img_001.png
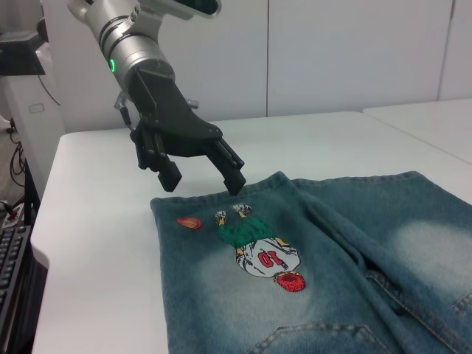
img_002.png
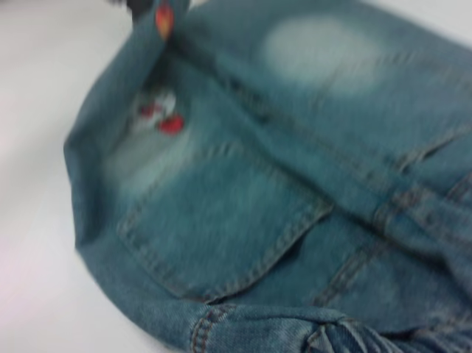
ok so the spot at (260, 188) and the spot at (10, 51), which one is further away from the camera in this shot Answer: In this photo, of the spot at (260, 188) and the spot at (10, 51), the more distant one is the spot at (10, 51).
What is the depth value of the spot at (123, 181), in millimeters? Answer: The spot at (123, 181) has a depth from the camera of 382 millimetres.
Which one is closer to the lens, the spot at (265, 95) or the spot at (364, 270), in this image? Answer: Of the spot at (265, 95) and the spot at (364, 270), the lower depth value goes to the spot at (364, 270).
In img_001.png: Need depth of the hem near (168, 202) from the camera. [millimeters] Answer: The picture puts the hem near (168, 202) at a depth of 545 millimetres.
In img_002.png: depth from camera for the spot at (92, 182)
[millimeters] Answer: The z-distance from the camera to the spot at (92, 182) is 385 millimetres.
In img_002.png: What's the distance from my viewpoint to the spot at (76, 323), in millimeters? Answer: The spot at (76, 323) sits 299 millimetres from the camera.
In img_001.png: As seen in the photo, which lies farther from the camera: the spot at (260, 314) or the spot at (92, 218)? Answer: Given the spot at (260, 314) and the spot at (92, 218), the farther one from the lens is the spot at (92, 218).
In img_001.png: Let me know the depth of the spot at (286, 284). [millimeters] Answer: The spot at (286, 284) sits 398 millimetres from the camera.
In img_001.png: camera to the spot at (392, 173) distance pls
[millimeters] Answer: The picture puts the spot at (392, 173) at a depth of 630 millimetres.
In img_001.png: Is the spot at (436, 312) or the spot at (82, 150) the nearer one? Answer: Looking at the spot at (436, 312) and the spot at (82, 150), what sits nearer the lens is the spot at (436, 312).
